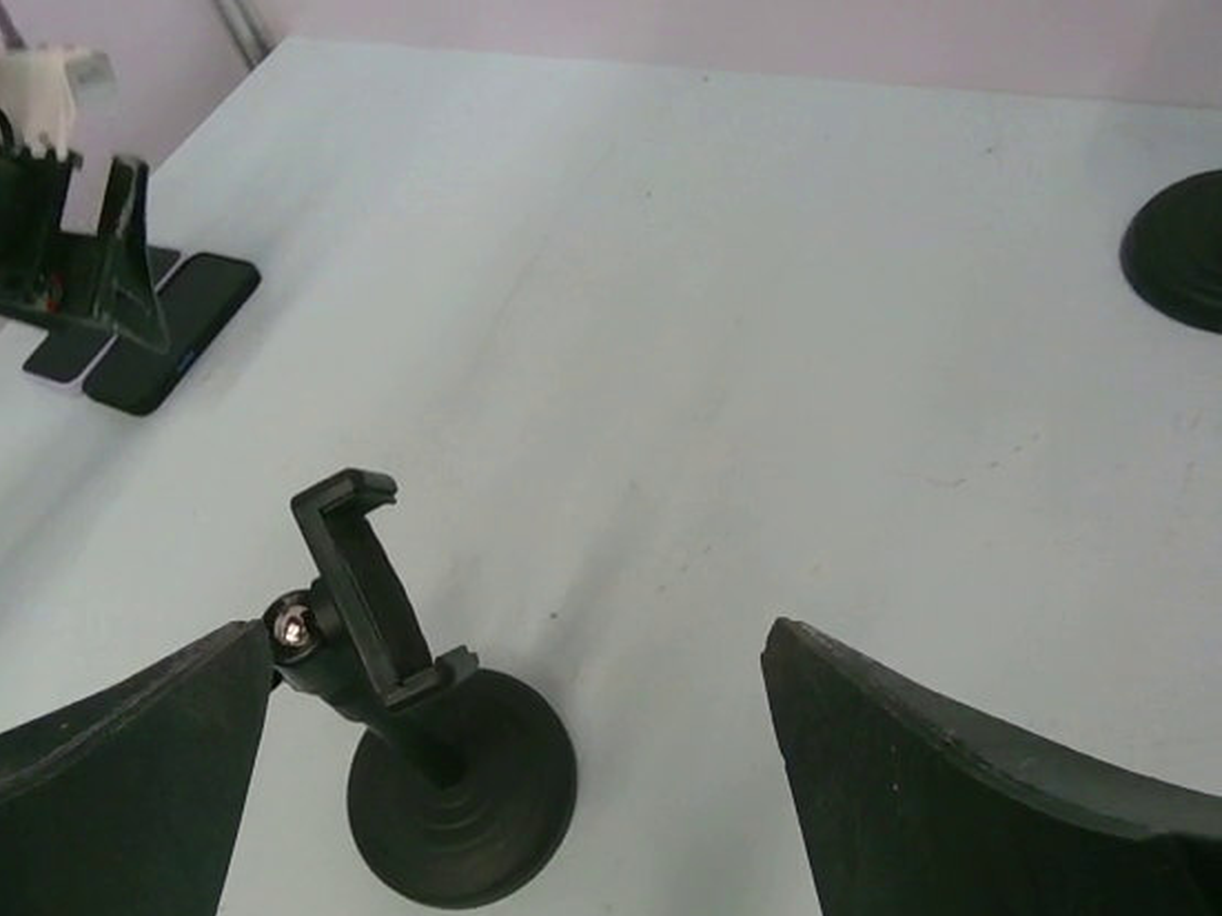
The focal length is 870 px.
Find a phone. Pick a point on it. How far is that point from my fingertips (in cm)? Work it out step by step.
Where the fingertips would meet: at (515, 636), depth ≈ 14.9 cm
Phone: at (209, 287), depth ≈ 66.5 cm
Forward = object depth − fingertip depth = 66.5 − 14.9 = 51.6 cm
Right of the fingertips ≈ -24.0 cm
Down from the fingertips ≈ -21.0 cm
Total distance = √(forward² + right² + down²) = √(51.6² + (-24.0)² + (-21.0)²) = 60.7 cm
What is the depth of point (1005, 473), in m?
0.426
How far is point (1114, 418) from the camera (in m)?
0.426
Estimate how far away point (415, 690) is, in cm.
25.1
